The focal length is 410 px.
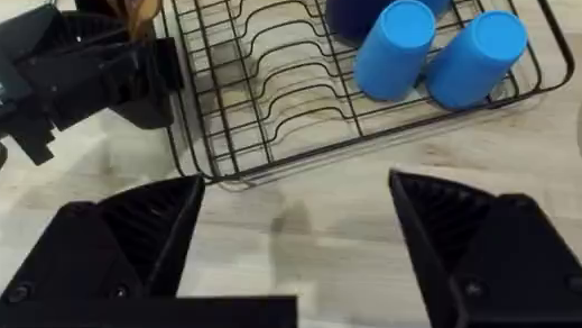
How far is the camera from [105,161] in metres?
0.487

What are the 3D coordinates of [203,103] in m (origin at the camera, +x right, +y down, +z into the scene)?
(-0.106, -0.073, 0.493)

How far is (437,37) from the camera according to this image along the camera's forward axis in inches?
19.66

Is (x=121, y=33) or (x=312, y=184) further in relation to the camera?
(x=312, y=184)

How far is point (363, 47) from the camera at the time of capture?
0.426m

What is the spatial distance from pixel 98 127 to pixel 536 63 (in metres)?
0.530

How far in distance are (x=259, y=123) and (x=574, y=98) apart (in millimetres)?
377

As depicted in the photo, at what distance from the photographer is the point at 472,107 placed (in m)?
0.468

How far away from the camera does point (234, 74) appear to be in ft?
1.640

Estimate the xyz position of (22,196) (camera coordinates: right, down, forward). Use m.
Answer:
(-0.314, 0.037, 0.482)

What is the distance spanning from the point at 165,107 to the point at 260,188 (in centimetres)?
14.0

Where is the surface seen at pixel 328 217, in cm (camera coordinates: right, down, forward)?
(4.2, 6.0, 46.8)

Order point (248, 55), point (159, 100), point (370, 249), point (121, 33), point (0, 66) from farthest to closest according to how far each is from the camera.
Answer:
1. point (248, 55)
2. point (370, 249)
3. point (159, 100)
4. point (121, 33)
5. point (0, 66)

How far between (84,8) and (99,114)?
138 mm

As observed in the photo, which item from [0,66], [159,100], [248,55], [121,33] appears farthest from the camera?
[248,55]

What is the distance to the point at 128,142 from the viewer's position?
491 millimetres

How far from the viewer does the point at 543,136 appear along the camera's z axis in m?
0.478

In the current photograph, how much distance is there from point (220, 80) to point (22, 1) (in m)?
0.291

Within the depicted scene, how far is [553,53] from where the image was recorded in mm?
495

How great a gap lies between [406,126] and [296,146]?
128 mm

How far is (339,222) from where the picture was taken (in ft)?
1.531

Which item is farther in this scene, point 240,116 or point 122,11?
point 240,116

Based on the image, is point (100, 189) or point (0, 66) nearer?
point (0, 66)
